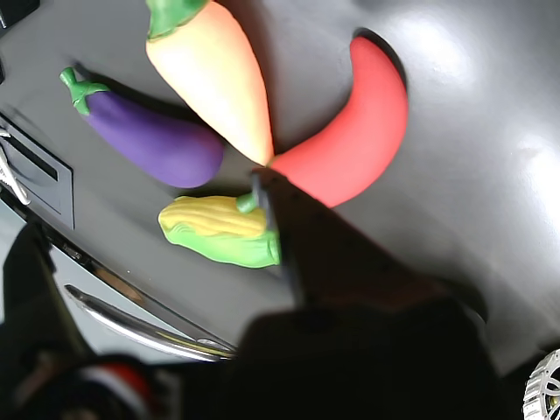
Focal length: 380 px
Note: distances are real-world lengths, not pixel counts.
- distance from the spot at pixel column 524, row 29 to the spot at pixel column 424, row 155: 98 mm
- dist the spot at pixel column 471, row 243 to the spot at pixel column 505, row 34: 150 mm
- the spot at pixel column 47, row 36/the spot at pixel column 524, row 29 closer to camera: the spot at pixel column 524, row 29
